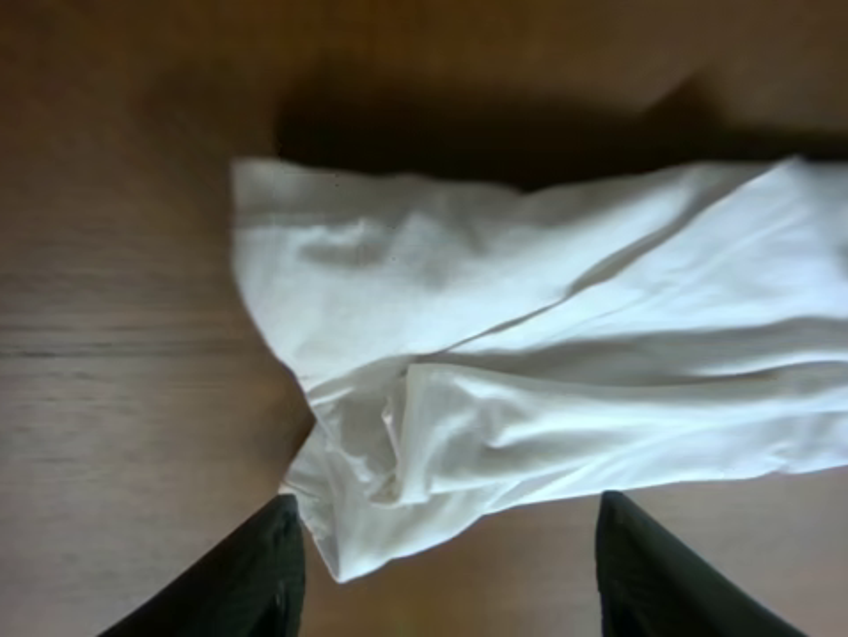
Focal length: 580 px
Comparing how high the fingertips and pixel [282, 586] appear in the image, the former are higher.
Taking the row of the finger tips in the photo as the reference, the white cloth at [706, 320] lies above it.
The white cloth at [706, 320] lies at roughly 21 centimetres from the camera.
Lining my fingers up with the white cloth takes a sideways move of 9 centimetres right.
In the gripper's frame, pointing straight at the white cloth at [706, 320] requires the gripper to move down.
